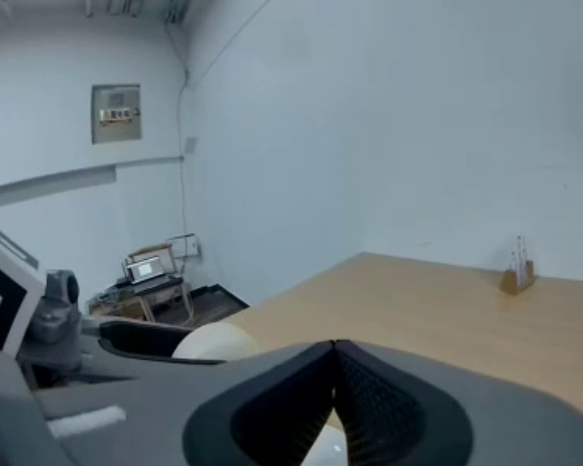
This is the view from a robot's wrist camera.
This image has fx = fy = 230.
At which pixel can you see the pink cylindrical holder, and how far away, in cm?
There isn't a pink cylindrical holder in this view.
Estimate the camera's range to the holder. Roughly is fine.
Roughly 38 centimeters
